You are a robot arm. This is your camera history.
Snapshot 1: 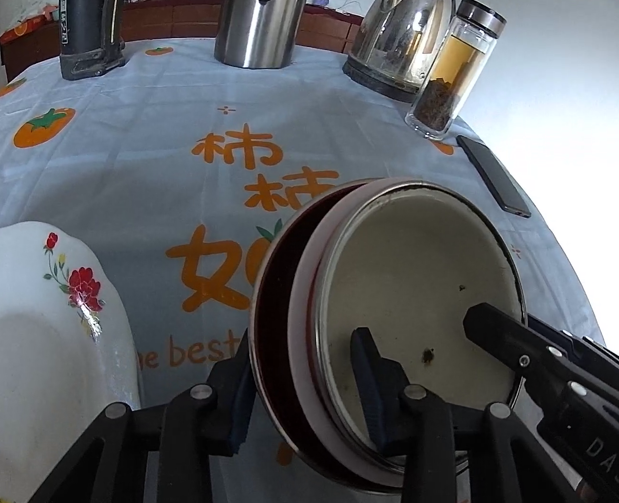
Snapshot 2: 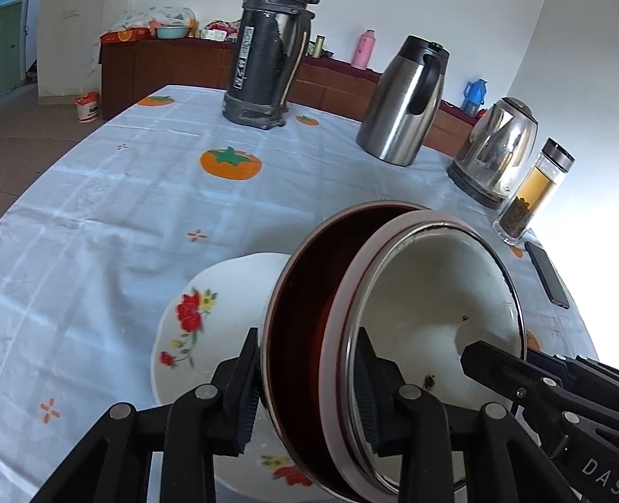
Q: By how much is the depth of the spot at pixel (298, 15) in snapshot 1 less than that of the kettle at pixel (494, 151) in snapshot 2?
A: 6.5 inches
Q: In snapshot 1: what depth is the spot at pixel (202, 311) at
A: 6.0 inches
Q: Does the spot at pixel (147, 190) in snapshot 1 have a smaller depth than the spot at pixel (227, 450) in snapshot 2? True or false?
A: False
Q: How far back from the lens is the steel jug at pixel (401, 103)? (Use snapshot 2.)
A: 18.5 inches
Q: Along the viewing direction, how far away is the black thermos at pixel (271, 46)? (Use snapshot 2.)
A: 15.9 inches
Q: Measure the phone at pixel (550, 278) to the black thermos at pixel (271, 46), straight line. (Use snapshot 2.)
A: 26.1 inches
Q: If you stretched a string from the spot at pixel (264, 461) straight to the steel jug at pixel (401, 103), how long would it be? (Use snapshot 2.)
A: 21.7 inches
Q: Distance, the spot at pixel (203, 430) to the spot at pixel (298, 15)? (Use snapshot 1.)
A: 19.8 inches
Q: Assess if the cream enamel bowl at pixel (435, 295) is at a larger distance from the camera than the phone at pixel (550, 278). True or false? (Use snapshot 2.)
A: False
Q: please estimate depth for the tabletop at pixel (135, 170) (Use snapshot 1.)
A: 8.0 inches
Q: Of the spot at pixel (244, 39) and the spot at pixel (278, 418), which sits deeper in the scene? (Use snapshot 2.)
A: The spot at pixel (244, 39)
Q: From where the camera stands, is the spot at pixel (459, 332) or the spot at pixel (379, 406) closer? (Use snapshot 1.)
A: The spot at pixel (379, 406)
